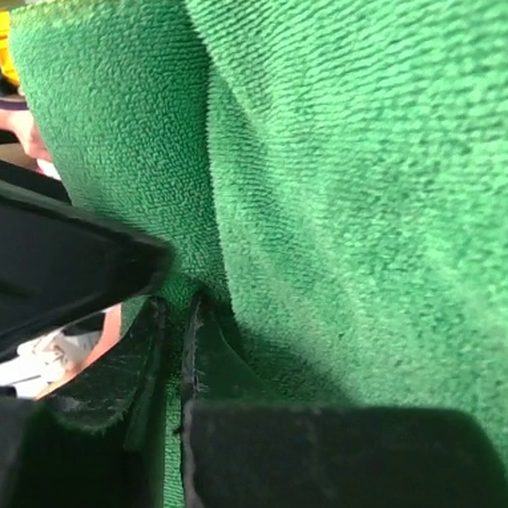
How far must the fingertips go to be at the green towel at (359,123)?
0.088 m

